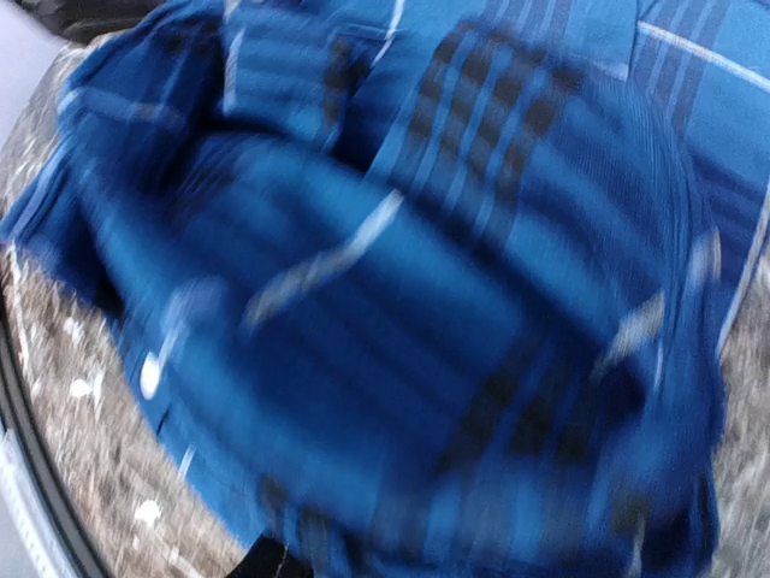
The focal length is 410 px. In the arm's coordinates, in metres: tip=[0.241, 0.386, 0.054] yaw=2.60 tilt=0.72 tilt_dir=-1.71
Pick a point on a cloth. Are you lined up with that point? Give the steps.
Cloth: at (517, 273)
Where the gripper would land if lowered vertically: (375, 499)
Offset right in the image: about 0.035 m
Offset up in the image: about 0.057 m
Image right, in the arm's axes = (cos(yaw), sin(yaw)) = (cos(2.60), sin(2.60)) = (-0.857, 0.516)
Image up, in the arm's axes = (-sin(yaw), cos(yaw)) = (-0.516, -0.857)
Move = offset right * image right + offset up * image up = 0.035 * (-0.857, 0.516) + 0.057 * (-0.516, -0.857) = (-0.059, -0.031) m
Target = tip + move = (0.241, 0.386) + (-0.059, -0.031) = (0.182, 0.355) m
Distance to move = sqrt((-0.059)^2 + (-0.031)^2) = 0.067 m
Lined up (within 0.02 m)? 0.067 >= 0.02, so no
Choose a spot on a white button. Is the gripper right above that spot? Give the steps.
White button: at (146, 376)
Where the gripper would land if lowered vertically: (375, 499)
Offset right in the image: about -0.091 m
Offset up in the image: about 0.028 m
Image right, in the arm's axes = (cos(yaw), sin(yaw)) = (cos(2.60), sin(2.60)) = (-0.857, 0.516)
Image up, in the arm's axes = (-sin(yaw), cos(yaw)) = (-0.516, -0.857)
Move = offset right * image right + offset up * image up = -0.091 * (-0.857, 0.516) + 0.028 * (-0.516, -0.857) = (0.064, -0.071) m
Target = tip + move = (0.241, 0.386) + (0.064, -0.071) = (0.305, 0.315) m
Distance to move = sqrt(0.064^2 + (-0.071)^2) = 0.096 m
Lined up (within 0.02 m)? 0.096 >= 0.02, so no
